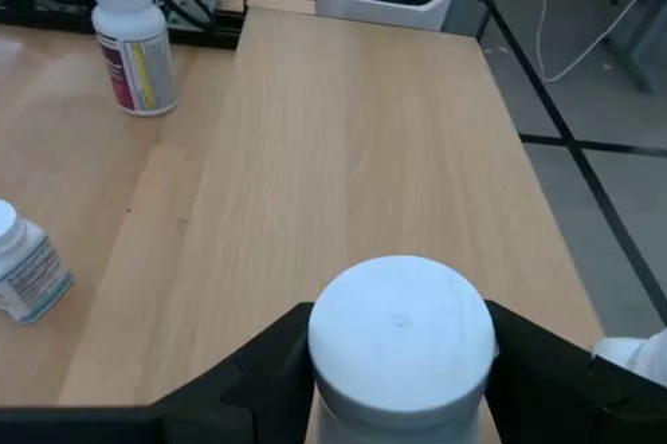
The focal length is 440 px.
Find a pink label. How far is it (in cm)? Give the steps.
Position in the image: (121, 85)
Edges: (109, 47), (127, 107)
Apparent size = sqrt((127 - 109)^2 + (107 - 47)^2) = 63 px
Physical size ≈ 6.2 cm
Distance = focal length * physical size / apparent size = 440 * 6.2 / 63 = 43.3 cm
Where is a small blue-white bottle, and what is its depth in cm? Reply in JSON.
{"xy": [0, 262], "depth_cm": 26.8}
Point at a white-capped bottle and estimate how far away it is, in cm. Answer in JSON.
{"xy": [399, 352], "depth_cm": 8.4}
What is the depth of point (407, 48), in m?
0.349
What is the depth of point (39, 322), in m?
0.313
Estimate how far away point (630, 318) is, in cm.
147.1
